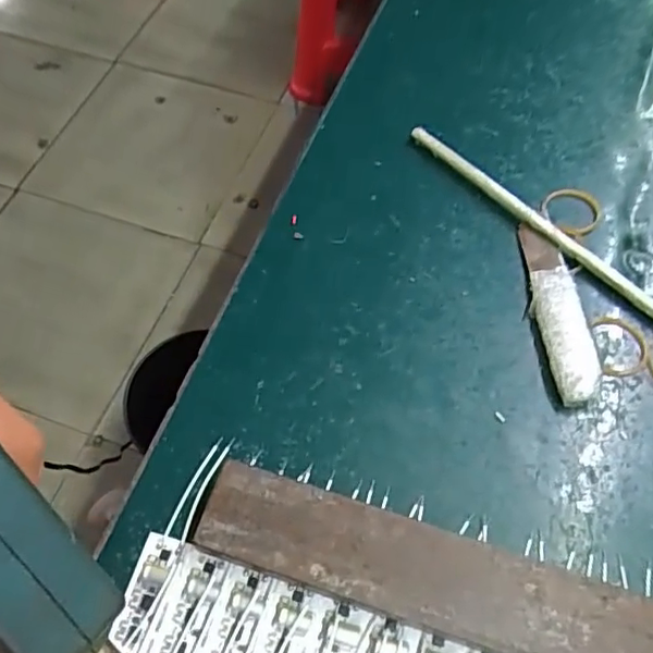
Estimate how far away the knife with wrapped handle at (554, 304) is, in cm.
29.6
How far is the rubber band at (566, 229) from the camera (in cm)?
32.7
